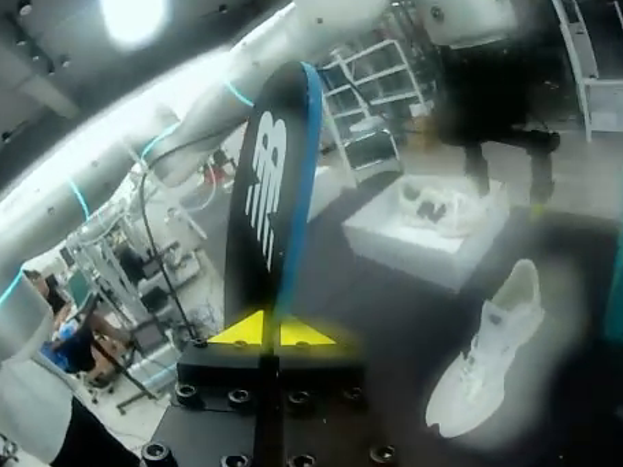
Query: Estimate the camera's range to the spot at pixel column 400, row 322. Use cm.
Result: That's 55.9 centimetres.
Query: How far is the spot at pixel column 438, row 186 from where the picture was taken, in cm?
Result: Maybe 75.1 centimetres.
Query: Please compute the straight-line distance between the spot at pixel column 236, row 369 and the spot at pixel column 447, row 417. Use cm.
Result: That's roughly 37.9 centimetres.
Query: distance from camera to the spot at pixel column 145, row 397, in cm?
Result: 169.8 centimetres or so.
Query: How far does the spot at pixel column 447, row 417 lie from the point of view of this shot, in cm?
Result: Approximately 30.5 centimetres.
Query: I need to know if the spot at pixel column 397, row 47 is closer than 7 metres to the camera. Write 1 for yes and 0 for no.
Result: 1
